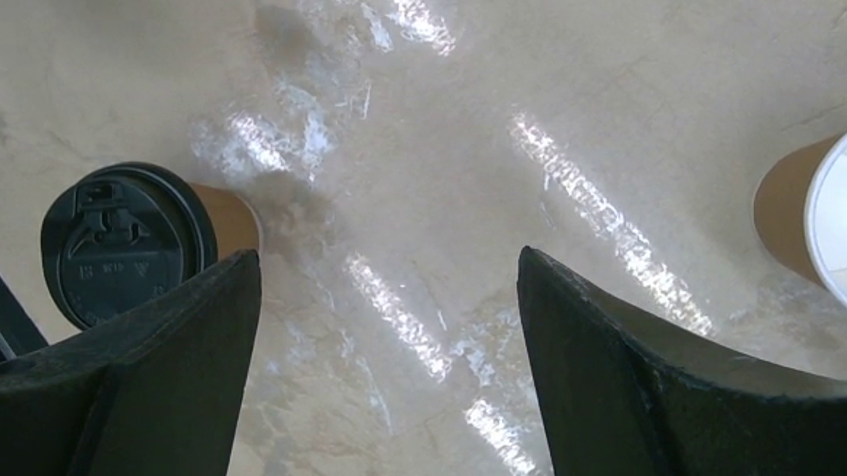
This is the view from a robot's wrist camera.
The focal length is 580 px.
In the left-right direction, the black lid is displaced from the claw by 12.1 centimeters to the left.
The black lid lies ahead of the gripper tips, along the gripper axis, by 7.2 centimeters.
